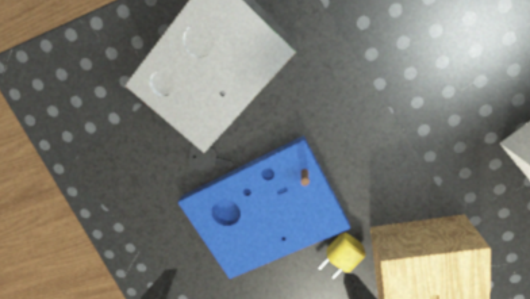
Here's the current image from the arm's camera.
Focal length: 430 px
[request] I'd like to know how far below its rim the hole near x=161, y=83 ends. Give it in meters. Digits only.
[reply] 0.007
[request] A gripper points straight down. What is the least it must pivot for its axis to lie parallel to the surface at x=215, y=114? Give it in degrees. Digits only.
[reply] 90
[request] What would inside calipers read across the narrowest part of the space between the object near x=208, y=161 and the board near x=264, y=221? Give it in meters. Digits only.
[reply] 0.005
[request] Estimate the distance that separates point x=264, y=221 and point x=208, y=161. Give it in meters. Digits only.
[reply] 0.084
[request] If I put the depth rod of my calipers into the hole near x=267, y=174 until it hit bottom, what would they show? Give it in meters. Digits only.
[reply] 0.007
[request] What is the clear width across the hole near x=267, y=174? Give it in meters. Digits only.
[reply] 0.013
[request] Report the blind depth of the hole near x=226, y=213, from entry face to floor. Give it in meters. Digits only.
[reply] 0.012
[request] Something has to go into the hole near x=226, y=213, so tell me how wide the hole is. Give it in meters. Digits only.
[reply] 0.031
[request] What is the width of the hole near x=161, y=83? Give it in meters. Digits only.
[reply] 0.020
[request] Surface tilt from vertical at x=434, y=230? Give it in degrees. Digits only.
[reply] 0
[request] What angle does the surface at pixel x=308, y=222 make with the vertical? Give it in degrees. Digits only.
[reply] 90
